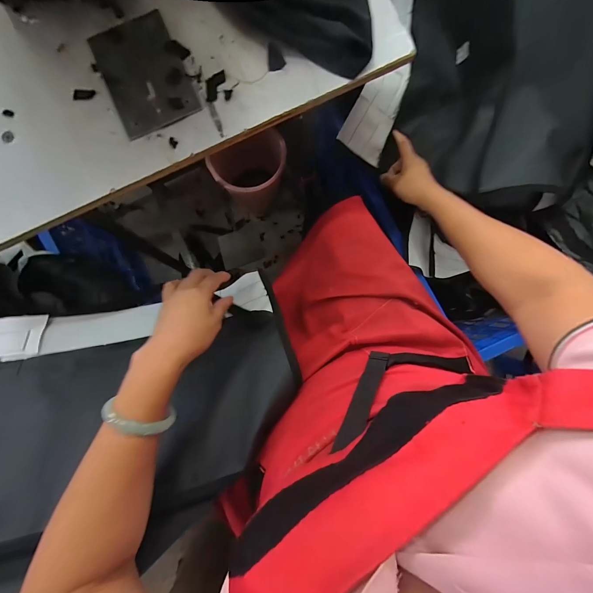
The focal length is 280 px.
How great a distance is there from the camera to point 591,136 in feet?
1.619

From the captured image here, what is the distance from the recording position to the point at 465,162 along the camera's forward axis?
1.527 ft

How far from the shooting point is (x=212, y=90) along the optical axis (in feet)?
1.081

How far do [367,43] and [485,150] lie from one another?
0.865 feet

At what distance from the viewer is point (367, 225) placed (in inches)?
18.92

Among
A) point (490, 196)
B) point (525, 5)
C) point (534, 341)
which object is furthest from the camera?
point (490, 196)

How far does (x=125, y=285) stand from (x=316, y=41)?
19.18 inches

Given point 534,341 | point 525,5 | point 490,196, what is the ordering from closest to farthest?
point 534,341 < point 525,5 < point 490,196

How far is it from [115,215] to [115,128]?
32.84 inches

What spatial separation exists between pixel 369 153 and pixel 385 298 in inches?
11.68

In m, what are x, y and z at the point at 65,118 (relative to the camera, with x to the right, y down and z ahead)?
(-0.273, -0.210, 0.331)

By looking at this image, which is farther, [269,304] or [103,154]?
[269,304]

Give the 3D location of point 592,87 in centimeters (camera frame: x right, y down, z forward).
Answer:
(49.8, -35.1, 46.6)

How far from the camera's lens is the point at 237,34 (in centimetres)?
33.1

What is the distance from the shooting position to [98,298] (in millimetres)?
529

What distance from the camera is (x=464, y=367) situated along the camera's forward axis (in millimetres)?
384

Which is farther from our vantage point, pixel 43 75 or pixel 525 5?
pixel 525 5

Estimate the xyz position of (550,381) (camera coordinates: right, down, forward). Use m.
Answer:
(0.162, 0.054, 0.177)

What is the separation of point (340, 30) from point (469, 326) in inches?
26.44

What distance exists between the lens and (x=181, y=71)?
0.331 m

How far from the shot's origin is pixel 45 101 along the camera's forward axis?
336 millimetres

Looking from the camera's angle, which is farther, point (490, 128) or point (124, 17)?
point (490, 128)

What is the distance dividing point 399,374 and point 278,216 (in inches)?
31.62
